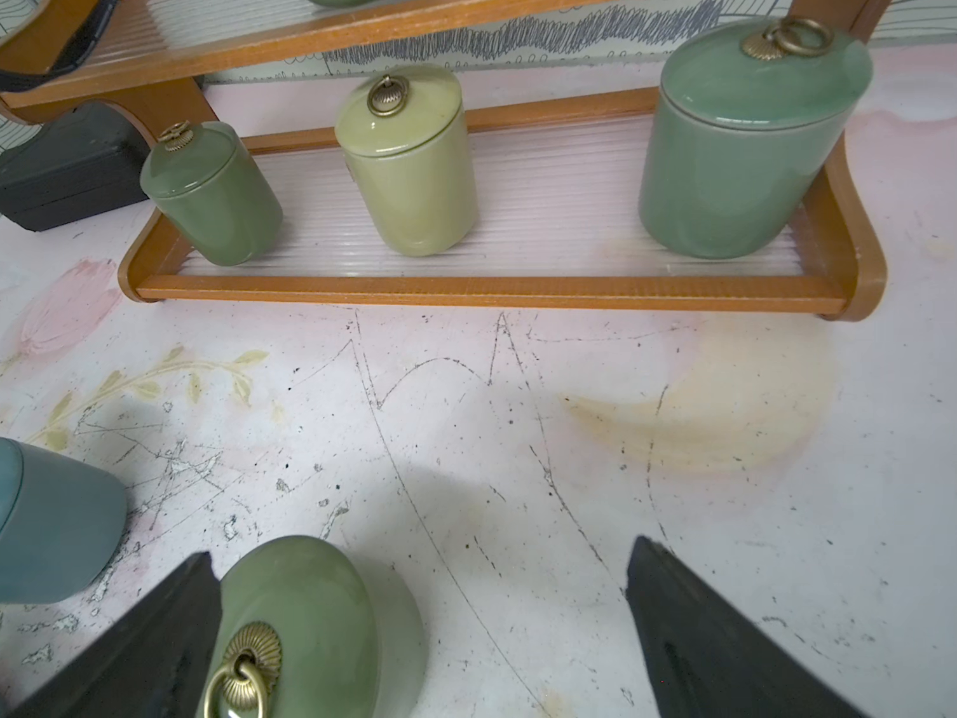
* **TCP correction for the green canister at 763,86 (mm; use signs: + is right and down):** 146, -93
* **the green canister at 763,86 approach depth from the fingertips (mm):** 146
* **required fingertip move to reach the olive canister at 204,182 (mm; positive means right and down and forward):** -147, -42, 233
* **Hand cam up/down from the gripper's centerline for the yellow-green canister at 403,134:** up
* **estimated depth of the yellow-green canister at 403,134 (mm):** 235
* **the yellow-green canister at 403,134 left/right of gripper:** left
